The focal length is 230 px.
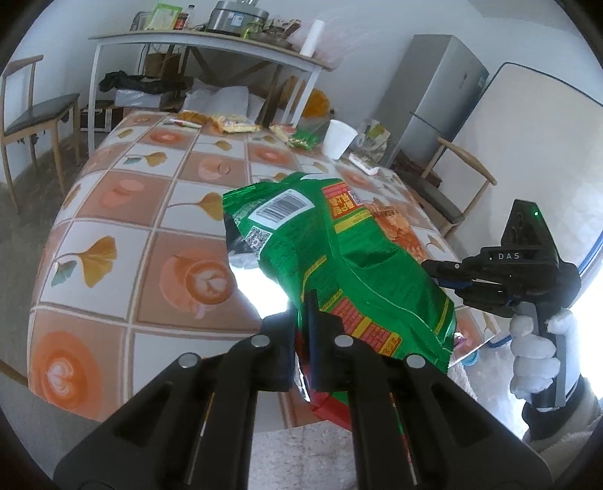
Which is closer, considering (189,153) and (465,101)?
(189,153)

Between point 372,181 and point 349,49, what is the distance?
0.757 meters

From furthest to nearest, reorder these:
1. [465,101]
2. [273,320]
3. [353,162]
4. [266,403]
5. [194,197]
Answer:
[465,101] > [353,162] > [194,197] > [266,403] > [273,320]

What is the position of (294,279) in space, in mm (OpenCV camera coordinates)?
(-4, 20, 116)

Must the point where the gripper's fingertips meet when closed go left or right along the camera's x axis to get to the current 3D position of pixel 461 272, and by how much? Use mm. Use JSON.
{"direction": "right", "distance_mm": 155}

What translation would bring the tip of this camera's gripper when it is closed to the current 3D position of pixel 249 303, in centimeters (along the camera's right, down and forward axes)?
(-4.0, 1.3, 3.8)

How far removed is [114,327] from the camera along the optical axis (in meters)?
0.105

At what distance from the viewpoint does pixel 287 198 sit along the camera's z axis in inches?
5.62

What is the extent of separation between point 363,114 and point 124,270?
8.031ft

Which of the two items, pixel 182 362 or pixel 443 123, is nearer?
pixel 182 362

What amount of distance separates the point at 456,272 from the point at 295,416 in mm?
191

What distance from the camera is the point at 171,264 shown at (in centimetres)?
16.4

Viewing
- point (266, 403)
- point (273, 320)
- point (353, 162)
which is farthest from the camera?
point (353, 162)

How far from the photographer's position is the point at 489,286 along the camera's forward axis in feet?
0.631

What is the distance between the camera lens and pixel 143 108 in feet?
2.767

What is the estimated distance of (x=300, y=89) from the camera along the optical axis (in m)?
1.355

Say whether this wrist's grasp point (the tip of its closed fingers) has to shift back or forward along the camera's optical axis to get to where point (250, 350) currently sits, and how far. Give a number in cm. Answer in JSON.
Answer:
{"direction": "back", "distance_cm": 5.9}

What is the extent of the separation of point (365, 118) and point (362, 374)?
8.185 feet

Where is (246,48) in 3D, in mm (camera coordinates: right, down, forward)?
(-220, -753, 655)

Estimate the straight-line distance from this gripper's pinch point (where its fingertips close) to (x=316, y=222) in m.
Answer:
0.048

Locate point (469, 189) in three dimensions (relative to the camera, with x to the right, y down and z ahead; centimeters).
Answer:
(123.1, -37.8, 136.5)

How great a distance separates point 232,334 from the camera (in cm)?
14.4

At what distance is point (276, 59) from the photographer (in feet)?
2.360

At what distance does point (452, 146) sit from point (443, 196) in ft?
1.013

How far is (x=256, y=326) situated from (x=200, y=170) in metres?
0.228

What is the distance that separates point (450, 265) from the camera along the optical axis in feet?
0.644
